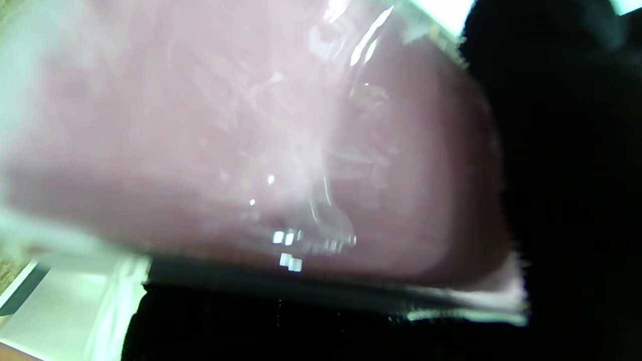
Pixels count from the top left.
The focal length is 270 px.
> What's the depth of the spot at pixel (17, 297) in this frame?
Approx. 385 millimetres.
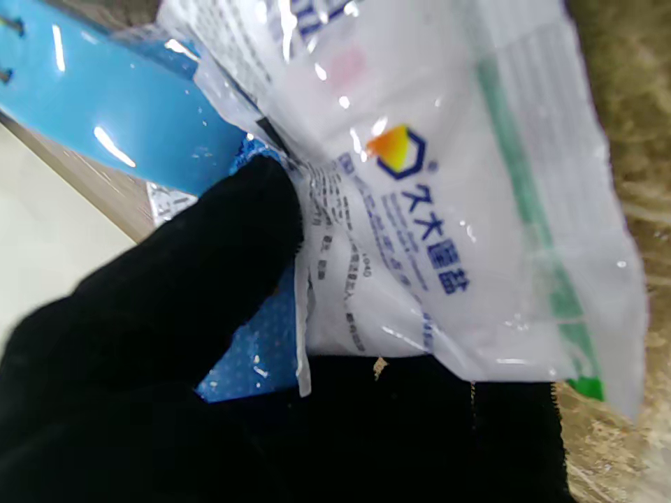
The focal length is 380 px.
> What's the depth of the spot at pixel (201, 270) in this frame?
Approx. 70 millimetres.
